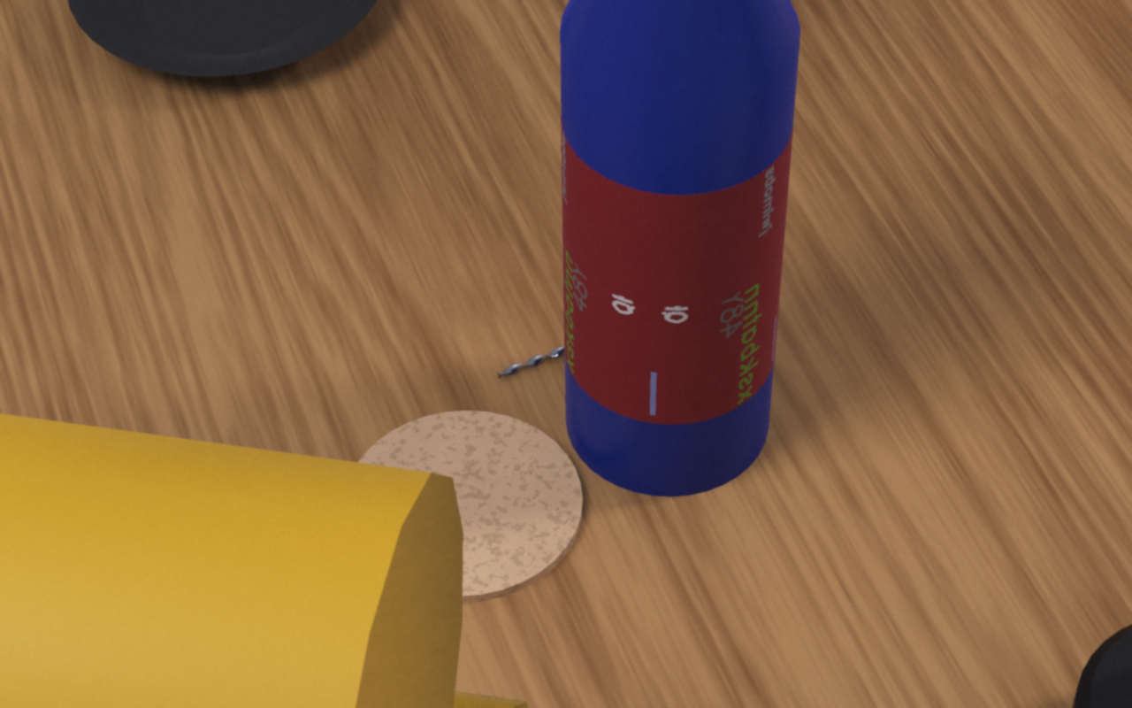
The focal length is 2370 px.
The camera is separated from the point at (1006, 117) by 999 mm.
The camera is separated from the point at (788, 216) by 959 mm.
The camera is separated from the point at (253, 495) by 427 mm.
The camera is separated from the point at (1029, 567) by 837 mm.
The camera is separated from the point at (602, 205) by 766 mm.
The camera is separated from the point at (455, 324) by 920 mm.
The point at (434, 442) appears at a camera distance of 874 mm.
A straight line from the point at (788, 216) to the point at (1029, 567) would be 194 mm long.
